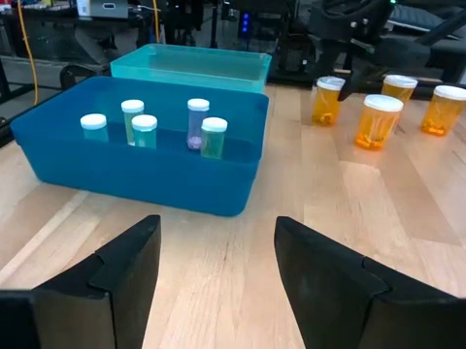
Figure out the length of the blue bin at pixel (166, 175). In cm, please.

In real life, the blue bin at pixel (166, 175) is about 29.4 cm long.

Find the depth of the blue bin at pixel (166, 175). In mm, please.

The camera is separated from the blue bin at pixel (166, 175) by 299 mm.

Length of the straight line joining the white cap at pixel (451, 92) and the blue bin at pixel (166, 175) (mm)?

The distance from the white cap at pixel (451, 92) to the blue bin at pixel (166, 175) is 449 mm.

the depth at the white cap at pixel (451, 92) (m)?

The distance from the camera to the white cap at pixel (451, 92) is 0.453 m.

